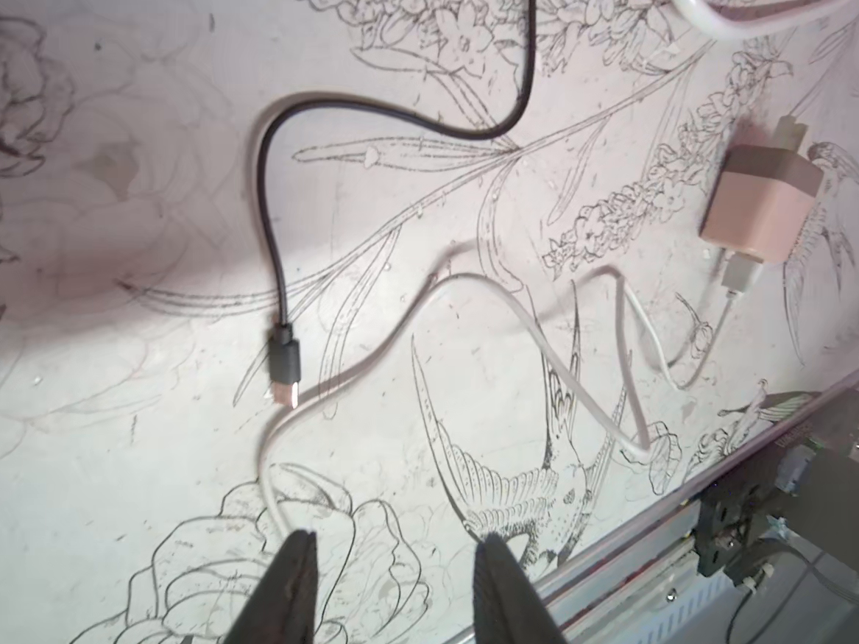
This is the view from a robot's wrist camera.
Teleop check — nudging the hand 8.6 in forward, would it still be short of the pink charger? no
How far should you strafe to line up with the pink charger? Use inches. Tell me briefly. Looks like 6.4 in to the right.
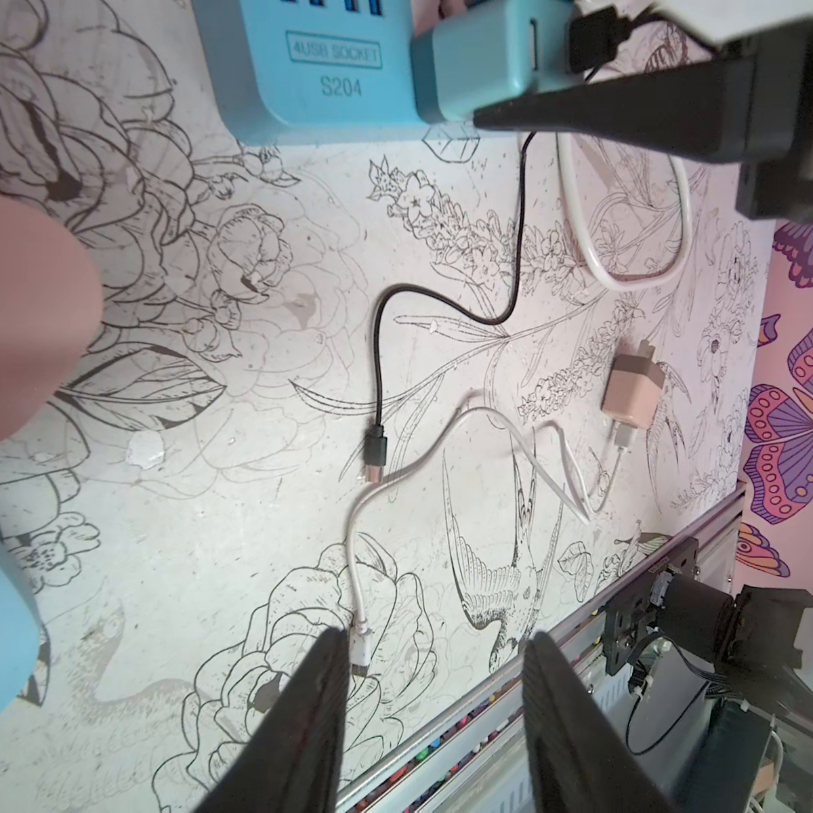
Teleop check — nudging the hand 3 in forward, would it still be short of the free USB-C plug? yes
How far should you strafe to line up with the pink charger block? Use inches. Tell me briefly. Looks like 5.5 in to the right.
